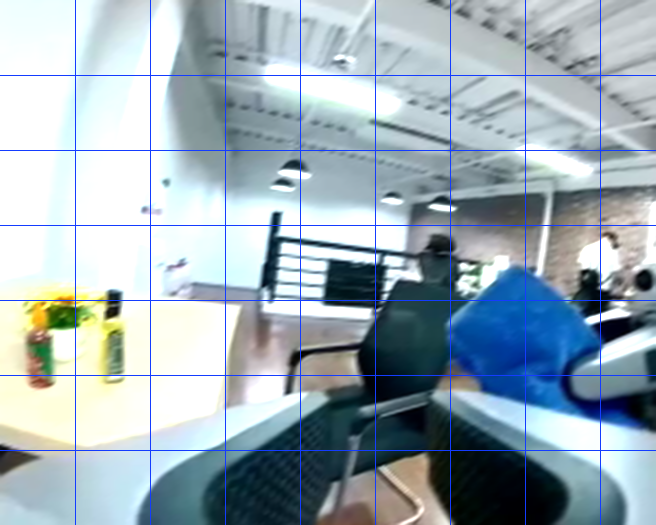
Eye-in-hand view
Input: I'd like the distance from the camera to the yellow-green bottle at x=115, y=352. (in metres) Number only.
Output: 0.67
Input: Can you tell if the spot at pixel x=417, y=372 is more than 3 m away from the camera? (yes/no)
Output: no
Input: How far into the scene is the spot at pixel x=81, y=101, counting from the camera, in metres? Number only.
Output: 1.41
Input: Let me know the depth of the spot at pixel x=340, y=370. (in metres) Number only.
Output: 2.74
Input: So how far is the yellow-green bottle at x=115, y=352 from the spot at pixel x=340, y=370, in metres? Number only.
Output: 2.27
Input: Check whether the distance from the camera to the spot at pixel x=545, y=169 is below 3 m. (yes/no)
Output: no
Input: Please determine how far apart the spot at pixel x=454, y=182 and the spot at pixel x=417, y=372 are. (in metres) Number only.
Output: 4.80
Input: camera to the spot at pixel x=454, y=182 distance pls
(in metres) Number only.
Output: 5.24
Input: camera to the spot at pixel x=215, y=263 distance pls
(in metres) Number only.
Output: 5.15
